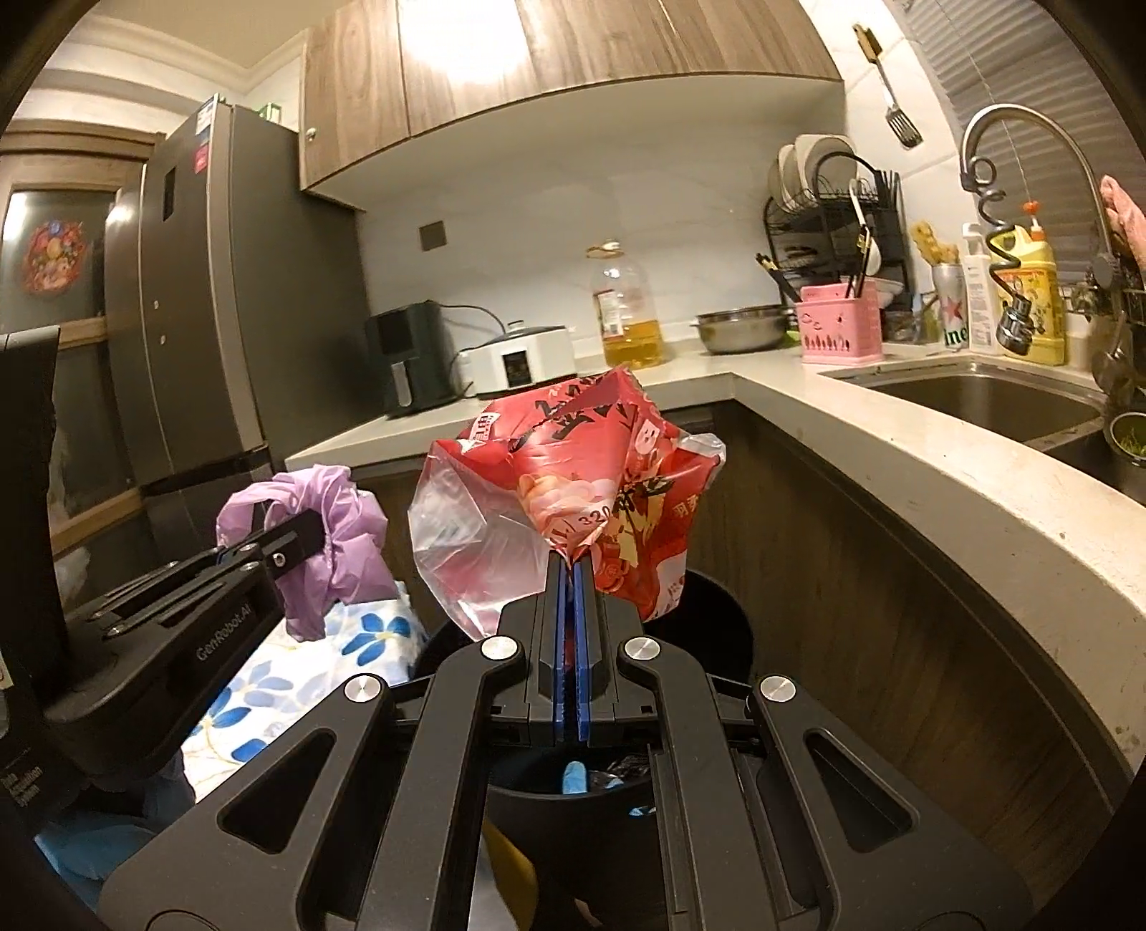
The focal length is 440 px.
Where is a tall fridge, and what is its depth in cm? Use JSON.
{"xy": [236, 288], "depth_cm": 73.3}
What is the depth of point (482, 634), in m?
0.139
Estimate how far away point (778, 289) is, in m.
1.175
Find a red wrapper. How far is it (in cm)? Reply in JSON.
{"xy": [586, 457], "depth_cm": 14.1}
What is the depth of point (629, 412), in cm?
15.7
